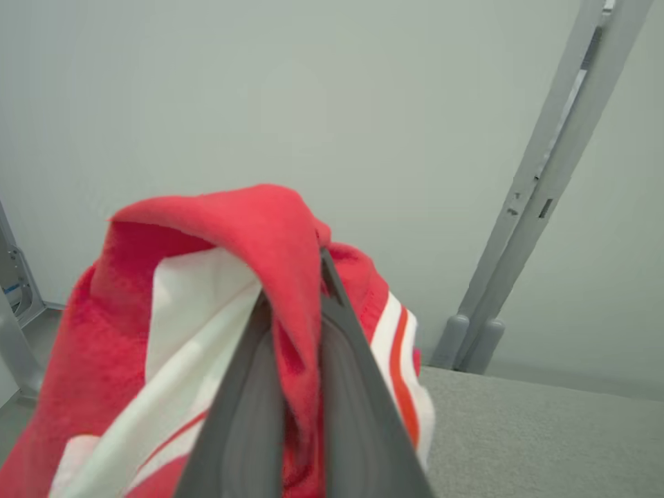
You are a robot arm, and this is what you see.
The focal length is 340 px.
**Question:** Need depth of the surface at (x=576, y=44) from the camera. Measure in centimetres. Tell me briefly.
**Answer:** Seen from the camera, the surface at (x=576, y=44) lies at a depth of 45.5 centimetres.

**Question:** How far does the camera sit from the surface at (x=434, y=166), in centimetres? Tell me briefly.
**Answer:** The distance from the camera to the surface at (x=434, y=166) is 54.4 centimetres.

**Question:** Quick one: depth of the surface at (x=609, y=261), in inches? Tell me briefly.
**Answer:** The surface at (x=609, y=261) sits 24.1 inches from the camera.

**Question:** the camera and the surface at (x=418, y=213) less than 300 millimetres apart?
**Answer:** Nope

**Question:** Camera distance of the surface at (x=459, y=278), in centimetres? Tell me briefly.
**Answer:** Measured from the camera, the surface at (x=459, y=278) is 64.7 centimetres away.

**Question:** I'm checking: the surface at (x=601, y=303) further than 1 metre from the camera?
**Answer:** Nope

